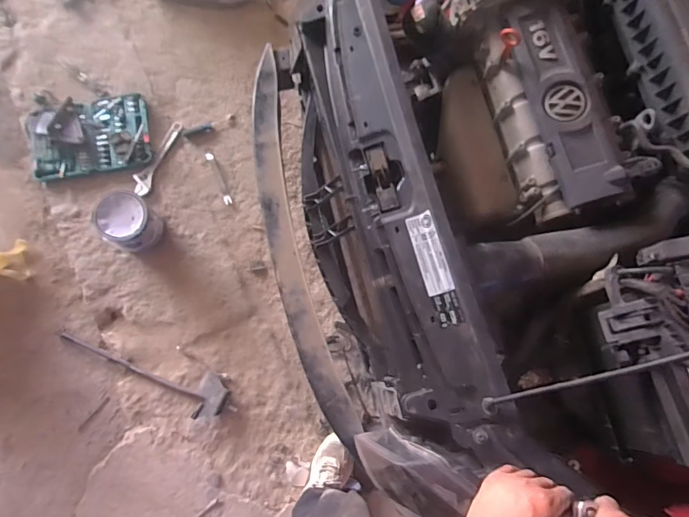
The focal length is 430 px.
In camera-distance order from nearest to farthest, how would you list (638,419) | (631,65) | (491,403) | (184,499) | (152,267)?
(491,403)
(638,419)
(631,65)
(184,499)
(152,267)

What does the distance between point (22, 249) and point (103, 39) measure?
0.857 meters

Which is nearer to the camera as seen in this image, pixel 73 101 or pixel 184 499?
pixel 184 499

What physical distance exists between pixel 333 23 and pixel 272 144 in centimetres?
30.4

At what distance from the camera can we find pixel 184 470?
1267 mm

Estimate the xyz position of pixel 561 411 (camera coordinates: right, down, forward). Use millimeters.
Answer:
(399, 282, 782)

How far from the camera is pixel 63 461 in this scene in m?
1.270

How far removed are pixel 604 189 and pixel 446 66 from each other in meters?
0.407

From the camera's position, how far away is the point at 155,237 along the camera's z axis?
4.601ft

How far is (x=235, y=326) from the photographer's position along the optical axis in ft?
4.357

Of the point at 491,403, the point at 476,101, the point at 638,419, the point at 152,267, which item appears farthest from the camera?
the point at 152,267

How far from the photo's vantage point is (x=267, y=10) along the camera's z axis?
1.698 metres

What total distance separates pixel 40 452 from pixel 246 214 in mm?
965

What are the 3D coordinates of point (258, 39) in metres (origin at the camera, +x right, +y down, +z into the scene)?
(-0.327, -0.832, 1.654)

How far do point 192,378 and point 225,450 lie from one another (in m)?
0.240

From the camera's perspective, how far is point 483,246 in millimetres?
669

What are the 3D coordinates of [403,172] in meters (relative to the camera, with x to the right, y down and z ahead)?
(0.098, -0.141, 0.713)

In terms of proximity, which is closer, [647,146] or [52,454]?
[647,146]

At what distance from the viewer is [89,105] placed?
1.543 metres

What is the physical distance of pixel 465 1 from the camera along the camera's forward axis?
0.786 m

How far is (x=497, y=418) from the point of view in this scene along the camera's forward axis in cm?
61.5

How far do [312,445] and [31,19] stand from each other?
196.0 cm
